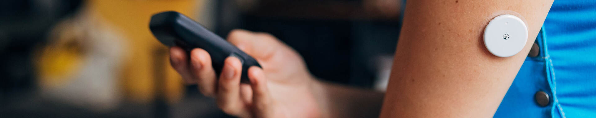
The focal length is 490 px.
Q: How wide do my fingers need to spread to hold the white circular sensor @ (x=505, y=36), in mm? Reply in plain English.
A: Around 31 mm across.
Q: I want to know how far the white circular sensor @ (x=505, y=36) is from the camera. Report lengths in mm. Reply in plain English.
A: Approximately 339 mm.
